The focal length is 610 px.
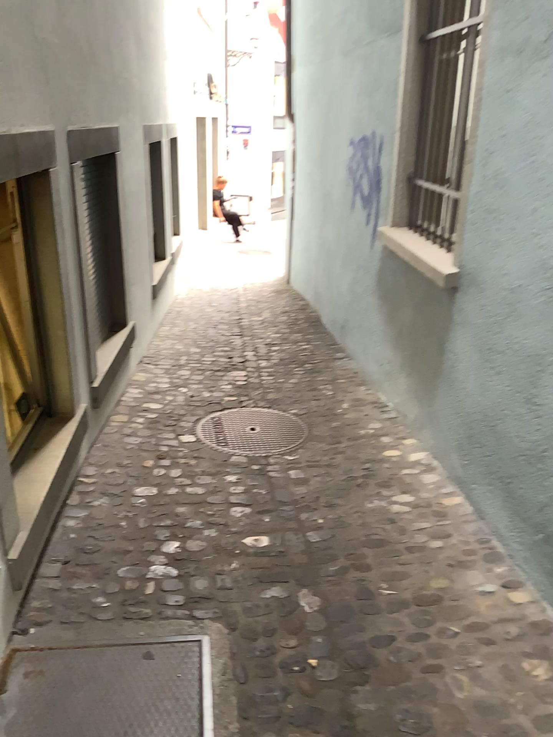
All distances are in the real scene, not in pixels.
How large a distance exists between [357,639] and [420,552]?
0.58 metres

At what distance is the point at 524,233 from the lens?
2344mm

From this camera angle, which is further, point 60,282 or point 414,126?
point 414,126

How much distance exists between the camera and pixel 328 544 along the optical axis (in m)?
2.62

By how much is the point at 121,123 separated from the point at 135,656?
3.28m

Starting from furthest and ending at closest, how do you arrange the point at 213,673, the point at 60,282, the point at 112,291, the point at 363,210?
the point at 363,210 → the point at 112,291 → the point at 60,282 → the point at 213,673

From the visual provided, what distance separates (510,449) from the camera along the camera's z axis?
8.12 feet

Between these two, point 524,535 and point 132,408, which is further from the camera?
point 132,408

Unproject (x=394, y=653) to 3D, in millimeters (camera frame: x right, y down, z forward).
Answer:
(396, 974, 2033)

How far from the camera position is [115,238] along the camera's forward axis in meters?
4.14

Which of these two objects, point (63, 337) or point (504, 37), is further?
point (63, 337)

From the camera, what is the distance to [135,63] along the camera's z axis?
4555mm

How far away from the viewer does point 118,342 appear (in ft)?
13.9

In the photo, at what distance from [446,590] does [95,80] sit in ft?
10.1

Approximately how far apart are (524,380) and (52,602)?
6.33ft

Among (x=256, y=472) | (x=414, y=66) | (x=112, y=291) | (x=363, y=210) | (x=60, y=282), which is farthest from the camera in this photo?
(x=363, y=210)

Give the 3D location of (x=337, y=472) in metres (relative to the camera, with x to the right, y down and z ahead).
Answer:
(0.33, 0.59, 3.24)

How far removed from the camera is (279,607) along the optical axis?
88.0 inches

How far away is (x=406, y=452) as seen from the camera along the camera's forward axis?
3.42 m

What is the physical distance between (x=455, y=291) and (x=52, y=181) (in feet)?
6.43

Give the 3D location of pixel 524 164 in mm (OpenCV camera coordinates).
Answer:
(949, -749, 2334)

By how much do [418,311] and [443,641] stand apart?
2.02 meters

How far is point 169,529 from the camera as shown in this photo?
2676 millimetres
